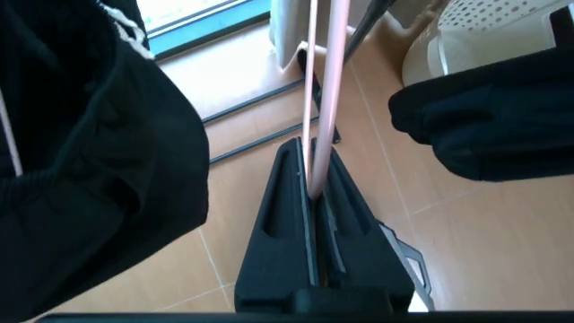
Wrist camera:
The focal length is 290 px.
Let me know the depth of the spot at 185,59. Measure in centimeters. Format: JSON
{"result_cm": 119.7}
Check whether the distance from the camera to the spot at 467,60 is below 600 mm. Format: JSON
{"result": false}
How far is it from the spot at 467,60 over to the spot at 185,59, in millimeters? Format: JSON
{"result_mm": 1162}
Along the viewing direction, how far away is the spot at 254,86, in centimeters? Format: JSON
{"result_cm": 120.8}
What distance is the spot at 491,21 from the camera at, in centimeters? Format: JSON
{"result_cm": 106.0}
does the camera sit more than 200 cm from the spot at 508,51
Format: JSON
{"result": false}
